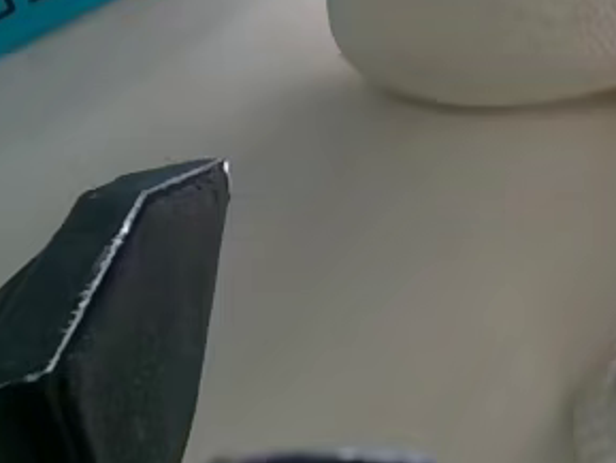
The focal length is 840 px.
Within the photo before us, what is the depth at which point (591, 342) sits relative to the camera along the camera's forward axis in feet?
0.662

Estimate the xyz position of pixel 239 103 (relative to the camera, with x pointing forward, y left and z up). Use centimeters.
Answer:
(23.2, 1.8, 3.5)

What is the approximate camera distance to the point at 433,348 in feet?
0.657

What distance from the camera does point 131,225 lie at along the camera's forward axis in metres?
0.077

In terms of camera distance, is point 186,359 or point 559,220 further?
point 559,220

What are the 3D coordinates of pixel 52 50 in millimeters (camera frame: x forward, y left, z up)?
(239, 70, 50)

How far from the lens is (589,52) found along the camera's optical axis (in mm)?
203

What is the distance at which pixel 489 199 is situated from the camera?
219 mm

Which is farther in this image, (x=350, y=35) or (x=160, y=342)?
(x=350, y=35)

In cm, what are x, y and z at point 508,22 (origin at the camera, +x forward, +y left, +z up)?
(19.4, -4.8, 5.0)

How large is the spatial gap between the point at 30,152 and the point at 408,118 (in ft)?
0.322

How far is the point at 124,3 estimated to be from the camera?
24.8 cm

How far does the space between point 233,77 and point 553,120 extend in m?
0.091

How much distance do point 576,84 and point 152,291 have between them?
0.170 m

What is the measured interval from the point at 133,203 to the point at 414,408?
0.420 feet

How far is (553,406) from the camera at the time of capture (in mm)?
195

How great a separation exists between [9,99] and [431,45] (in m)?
0.113

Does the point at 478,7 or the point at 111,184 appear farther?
the point at 478,7

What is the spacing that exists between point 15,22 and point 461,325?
0.461 feet

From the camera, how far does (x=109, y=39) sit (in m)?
0.242

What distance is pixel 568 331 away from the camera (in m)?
0.203
